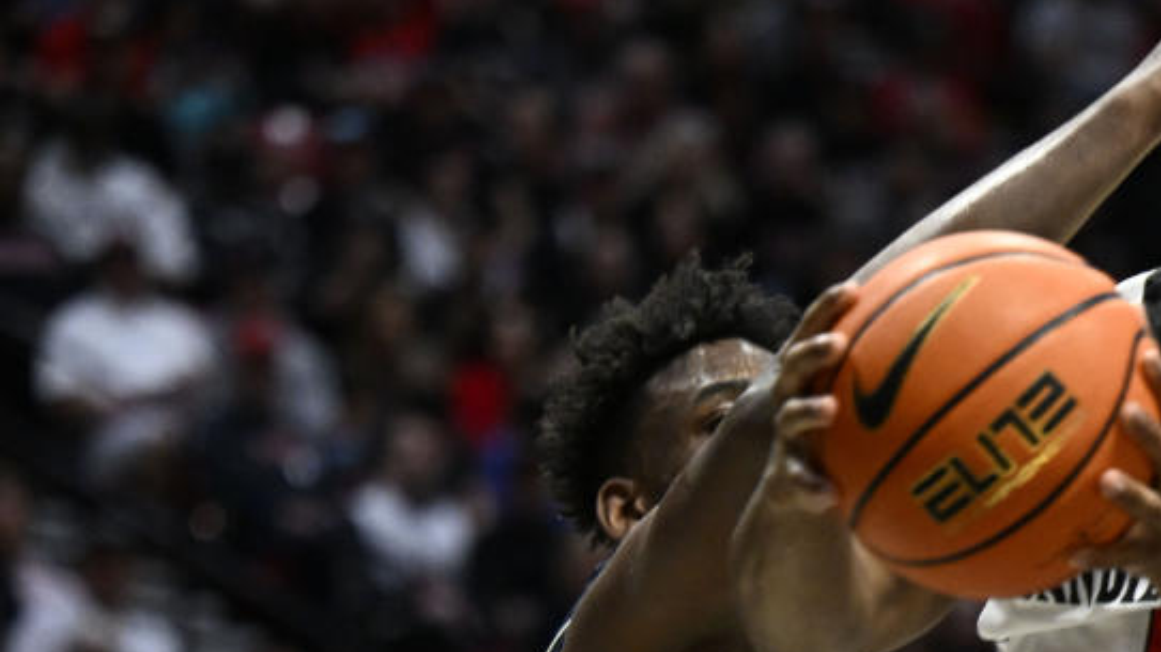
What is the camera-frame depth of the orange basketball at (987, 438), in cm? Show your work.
Opposite edges: (985, 232), (985, 602)
Real size parallel to the image plane ≈ 32.7 cm
Apparent size = 602 - 232 = 370 px
Focal length ≈ 8140 px
Depth = focal length · real size / apparent size = 8140 · 32.7 / 370 = 719.4 cm
